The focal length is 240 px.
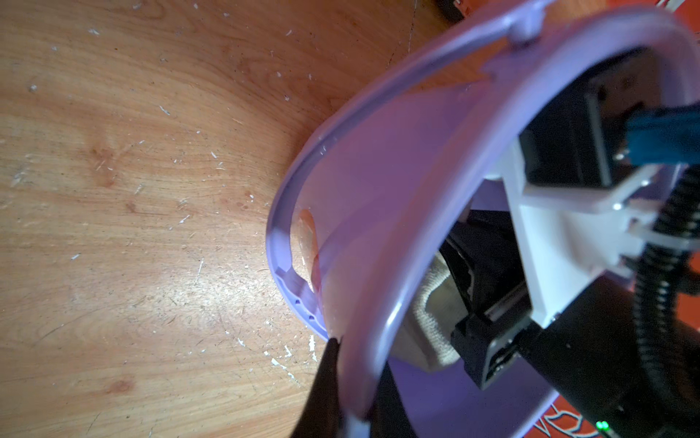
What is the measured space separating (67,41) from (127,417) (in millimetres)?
265

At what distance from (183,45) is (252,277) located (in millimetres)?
180

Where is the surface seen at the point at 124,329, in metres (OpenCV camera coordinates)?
(-0.179, 0.086, 0.192)

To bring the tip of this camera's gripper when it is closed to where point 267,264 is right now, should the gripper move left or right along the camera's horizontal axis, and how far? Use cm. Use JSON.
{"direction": "left", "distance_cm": 8.2}

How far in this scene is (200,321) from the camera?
21.8 cm

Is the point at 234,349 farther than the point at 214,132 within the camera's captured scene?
Yes

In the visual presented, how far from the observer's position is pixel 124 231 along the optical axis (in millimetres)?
178

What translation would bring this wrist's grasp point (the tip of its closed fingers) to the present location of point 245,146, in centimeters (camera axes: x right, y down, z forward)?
(-8.9, -10.2, 10.9)

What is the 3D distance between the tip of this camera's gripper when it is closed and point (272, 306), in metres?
0.18

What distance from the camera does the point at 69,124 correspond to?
6.01 inches

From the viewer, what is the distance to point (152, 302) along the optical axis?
19.7cm

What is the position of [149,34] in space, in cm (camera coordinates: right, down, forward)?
(-13.5, -11.0, 16.2)

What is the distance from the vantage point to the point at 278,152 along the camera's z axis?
0.717ft

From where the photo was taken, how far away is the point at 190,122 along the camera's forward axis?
0.599 ft

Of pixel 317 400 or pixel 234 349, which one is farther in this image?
pixel 234 349

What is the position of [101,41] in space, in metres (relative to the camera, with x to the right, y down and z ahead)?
(-0.156, -0.100, 0.152)

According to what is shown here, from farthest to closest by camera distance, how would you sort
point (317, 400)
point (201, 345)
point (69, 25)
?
point (201, 345) → point (69, 25) → point (317, 400)

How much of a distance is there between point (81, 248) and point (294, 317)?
177 millimetres

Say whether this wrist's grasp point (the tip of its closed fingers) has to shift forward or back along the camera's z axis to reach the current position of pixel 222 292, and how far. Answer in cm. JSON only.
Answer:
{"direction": "forward", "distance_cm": 12.7}

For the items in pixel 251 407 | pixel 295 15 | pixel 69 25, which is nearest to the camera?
pixel 69 25

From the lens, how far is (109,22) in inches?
5.97

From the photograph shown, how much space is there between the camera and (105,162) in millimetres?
165

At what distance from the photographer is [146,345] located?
0.661ft

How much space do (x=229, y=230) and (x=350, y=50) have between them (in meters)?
0.19

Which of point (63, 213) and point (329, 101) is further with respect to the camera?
point (329, 101)

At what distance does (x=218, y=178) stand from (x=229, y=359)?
0.544 feet

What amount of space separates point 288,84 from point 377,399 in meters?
0.22
